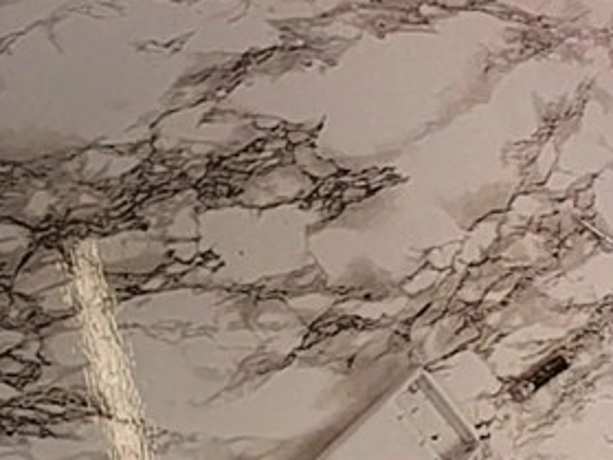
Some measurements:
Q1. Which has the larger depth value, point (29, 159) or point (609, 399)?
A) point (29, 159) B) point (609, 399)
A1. B

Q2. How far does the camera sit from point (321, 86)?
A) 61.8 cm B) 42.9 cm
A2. B

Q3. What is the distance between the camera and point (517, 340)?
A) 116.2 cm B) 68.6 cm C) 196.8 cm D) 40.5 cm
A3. D

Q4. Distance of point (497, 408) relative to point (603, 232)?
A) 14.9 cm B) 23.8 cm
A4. A

